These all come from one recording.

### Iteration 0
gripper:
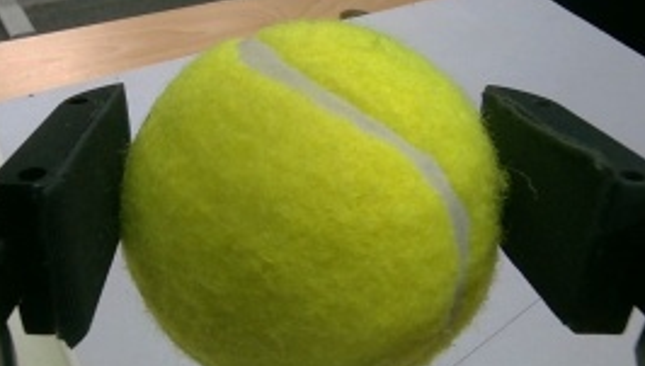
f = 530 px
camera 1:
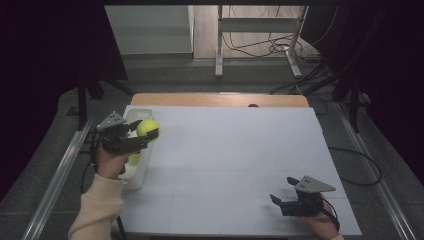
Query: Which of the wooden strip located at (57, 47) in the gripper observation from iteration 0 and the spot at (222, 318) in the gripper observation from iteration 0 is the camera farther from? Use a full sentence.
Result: The wooden strip located at (57, 47) in the gripper observation from iteration 0 is the farther one.

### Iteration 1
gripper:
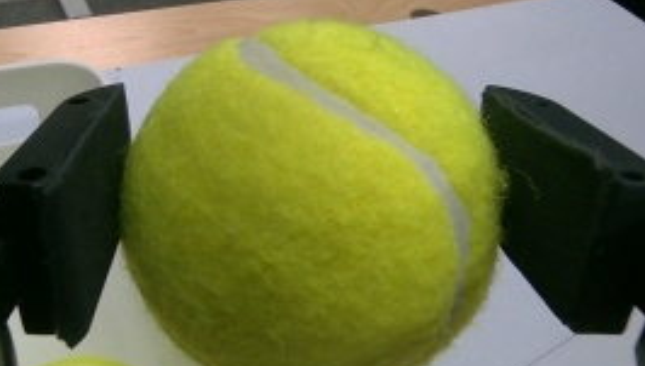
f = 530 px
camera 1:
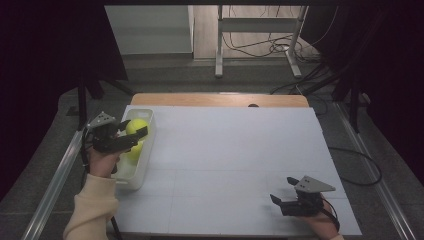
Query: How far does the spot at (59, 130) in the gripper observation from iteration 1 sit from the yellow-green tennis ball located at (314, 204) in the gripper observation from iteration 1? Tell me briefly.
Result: Close to 1.8 in.
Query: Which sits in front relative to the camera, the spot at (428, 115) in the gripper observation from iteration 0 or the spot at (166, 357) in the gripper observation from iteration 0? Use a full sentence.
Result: The spot at (428, 115) in the gripper observation from iteration 0 is nearer the lens.
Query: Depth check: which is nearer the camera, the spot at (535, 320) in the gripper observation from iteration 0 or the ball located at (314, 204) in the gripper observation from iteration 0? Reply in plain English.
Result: The ball located at (314, 204) in the gripper observation from iteration 0, I think.
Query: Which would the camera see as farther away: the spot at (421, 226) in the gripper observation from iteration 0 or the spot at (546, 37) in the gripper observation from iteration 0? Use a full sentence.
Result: The spot at (546, 37) in the gripper observation from iteration 0 is the more distant one.
